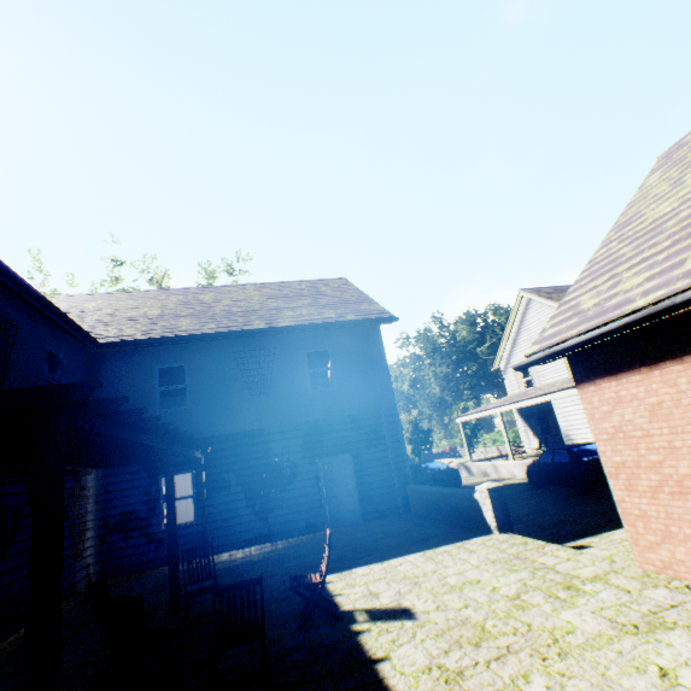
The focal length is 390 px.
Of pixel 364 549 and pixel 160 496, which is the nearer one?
pixel 364 549

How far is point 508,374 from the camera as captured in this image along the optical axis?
30765mm

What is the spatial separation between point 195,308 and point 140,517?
8.08 meters

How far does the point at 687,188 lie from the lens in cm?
640

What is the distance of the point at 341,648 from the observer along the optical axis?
4648 mm

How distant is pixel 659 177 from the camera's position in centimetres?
818

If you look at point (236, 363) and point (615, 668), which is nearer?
point (615, 668)

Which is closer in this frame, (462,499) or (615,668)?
(615,668)

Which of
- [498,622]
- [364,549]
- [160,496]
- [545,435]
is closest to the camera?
[498,622]

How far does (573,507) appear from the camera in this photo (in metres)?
12.0

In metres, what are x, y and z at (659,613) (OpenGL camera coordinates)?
(3.39, -2.90, -4.25)

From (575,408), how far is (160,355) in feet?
60.2

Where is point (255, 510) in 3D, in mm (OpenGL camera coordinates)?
(-2865, -5216, -12144)

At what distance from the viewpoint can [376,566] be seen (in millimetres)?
7668

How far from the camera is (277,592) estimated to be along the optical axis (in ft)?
23.3

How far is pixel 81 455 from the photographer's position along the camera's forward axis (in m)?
8.01

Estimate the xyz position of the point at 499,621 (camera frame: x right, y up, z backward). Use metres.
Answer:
(1.83, -3.29, -4.65)

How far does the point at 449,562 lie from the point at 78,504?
32.0 ft

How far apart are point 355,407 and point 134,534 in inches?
307

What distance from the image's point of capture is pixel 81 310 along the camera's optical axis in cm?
1560

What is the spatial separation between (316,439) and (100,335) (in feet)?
26.7

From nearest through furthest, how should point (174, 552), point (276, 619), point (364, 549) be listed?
point (276, 619) → point (174, 552) → point (364, 549)

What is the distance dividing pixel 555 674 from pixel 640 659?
0.78m
